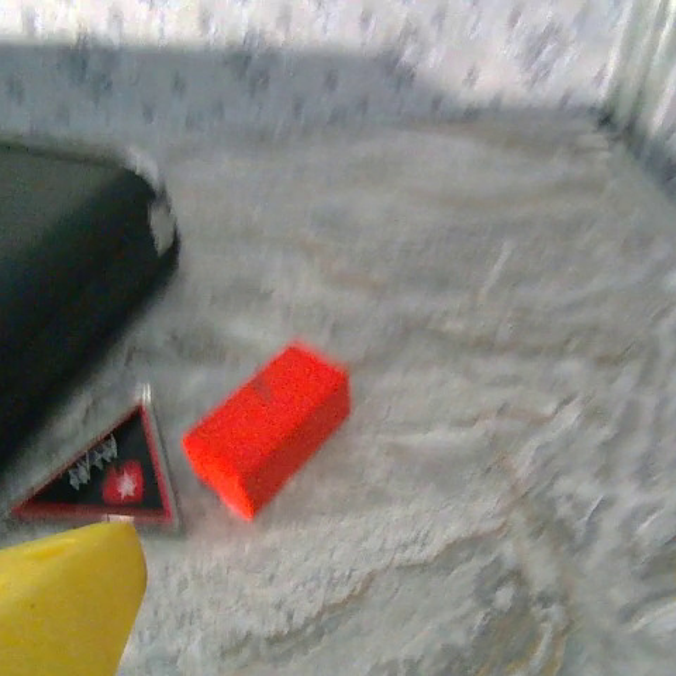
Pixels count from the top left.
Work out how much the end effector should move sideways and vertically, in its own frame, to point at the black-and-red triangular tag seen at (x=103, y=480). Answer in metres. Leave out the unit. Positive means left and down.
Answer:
(0.115, 0.064)
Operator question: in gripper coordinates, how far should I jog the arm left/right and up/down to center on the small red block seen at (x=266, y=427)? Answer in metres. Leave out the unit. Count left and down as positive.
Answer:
(0.051, 0.041)
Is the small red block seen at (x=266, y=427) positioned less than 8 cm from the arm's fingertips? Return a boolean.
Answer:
False
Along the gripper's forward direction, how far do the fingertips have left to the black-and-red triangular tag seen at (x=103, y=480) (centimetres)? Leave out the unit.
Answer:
9.4
